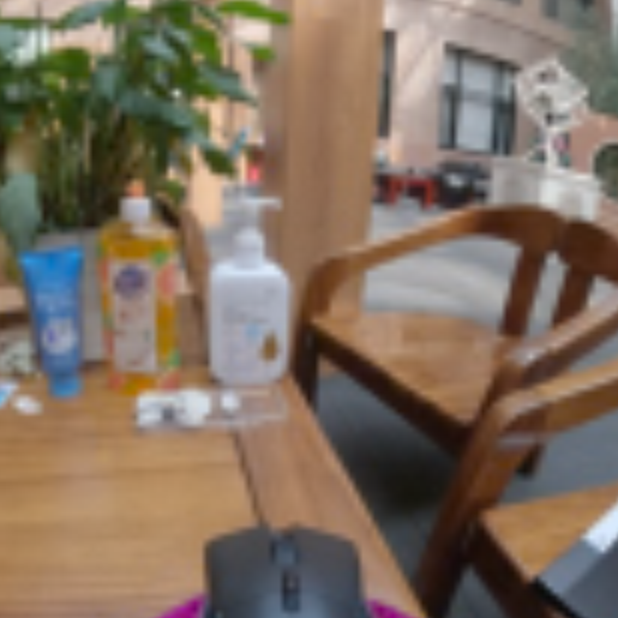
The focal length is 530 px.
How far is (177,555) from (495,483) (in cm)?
48.0

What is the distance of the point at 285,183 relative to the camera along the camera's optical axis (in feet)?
5.330

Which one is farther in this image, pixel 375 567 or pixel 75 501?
pixel 75 501

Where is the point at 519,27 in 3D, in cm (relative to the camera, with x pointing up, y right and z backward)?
(489.6, 347.0, -728.4)

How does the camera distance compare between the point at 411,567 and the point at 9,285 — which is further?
the point at 9,285

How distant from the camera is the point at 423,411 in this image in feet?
3.060

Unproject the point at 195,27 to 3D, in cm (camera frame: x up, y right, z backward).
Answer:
(54.5, -20.1, -87.1)

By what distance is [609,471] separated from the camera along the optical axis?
57.16 inches

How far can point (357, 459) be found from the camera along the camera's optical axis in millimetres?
1462

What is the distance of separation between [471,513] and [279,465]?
356mm

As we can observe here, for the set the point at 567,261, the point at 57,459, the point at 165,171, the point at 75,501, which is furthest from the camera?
the point at 567,261

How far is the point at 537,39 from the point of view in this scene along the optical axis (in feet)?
24.283

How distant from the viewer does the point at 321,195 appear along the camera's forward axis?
1.660 m

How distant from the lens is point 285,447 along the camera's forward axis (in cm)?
46.4

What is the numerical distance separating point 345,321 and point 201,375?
0.739 metres

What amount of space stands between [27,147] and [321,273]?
70.9 cm

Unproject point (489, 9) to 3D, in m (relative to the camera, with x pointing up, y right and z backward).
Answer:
(5.030, 2.898, -7.086)

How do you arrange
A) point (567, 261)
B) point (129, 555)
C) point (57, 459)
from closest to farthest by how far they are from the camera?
point (129, 555)
point (57, 459)
point (567, 261)

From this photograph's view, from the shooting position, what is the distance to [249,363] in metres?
0.561

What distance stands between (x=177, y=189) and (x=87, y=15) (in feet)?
1.654

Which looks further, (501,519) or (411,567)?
(411,567)

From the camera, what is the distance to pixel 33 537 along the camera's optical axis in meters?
0.321

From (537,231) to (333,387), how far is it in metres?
0.960
